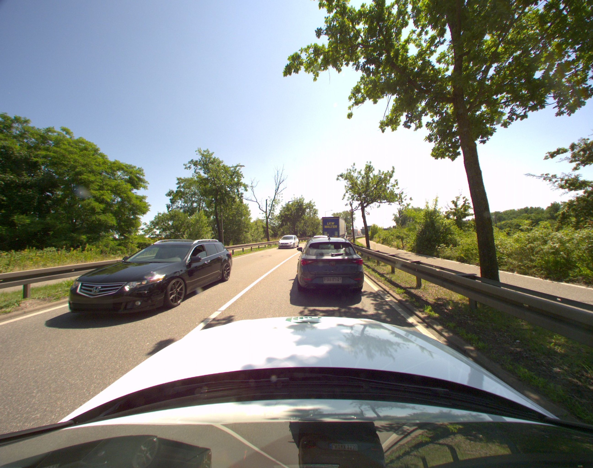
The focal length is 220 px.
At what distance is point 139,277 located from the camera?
15.5 ft

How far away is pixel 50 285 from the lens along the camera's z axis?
21.2ft

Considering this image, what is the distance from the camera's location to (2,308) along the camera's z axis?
448 centimetres

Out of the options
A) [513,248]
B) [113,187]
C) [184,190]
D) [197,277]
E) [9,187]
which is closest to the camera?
[197,277]

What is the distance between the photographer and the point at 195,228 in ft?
83.5

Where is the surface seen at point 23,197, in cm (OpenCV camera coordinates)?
(-2016, -250, 1614)

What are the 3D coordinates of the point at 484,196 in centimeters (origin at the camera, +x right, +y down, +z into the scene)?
(356, -70, 429)

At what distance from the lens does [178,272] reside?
511cm

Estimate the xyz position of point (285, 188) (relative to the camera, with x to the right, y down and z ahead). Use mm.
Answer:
(-1877, -5508, 27770)

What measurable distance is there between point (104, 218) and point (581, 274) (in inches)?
1025

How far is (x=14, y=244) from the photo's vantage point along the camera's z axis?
51.7 feet

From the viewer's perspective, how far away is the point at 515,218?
913cm

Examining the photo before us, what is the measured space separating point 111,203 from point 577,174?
3065 cm

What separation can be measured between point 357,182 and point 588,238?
10020 mm

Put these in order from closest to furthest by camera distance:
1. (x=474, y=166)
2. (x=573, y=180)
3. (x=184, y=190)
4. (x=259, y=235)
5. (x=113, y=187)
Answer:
(x=474, y=166) → (x=573, y=180) → (x=113, y=187) → (x=259, y=235) → (x=184, y=190)

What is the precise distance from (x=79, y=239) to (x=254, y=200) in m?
15.7

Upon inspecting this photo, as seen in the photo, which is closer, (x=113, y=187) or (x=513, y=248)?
(x=513, y=248)

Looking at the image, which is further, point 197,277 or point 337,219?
point 337,219

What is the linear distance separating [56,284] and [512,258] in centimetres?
1435

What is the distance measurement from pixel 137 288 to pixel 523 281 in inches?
368

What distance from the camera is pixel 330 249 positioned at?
5162mm

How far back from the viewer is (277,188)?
2838cm
